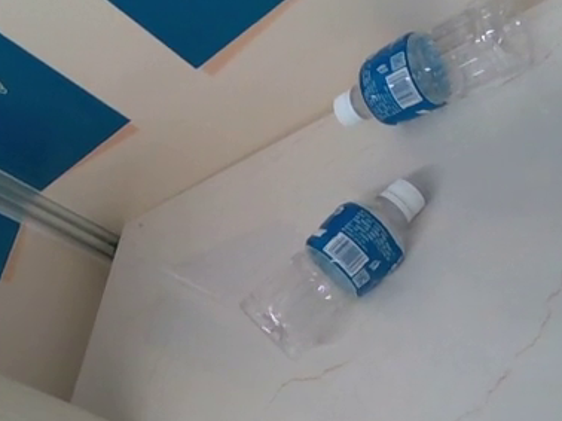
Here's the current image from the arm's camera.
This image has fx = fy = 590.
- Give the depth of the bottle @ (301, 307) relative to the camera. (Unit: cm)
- 43 centimeters
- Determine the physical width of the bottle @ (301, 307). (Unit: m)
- 0.06 meters
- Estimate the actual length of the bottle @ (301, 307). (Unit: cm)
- 16 centimeters
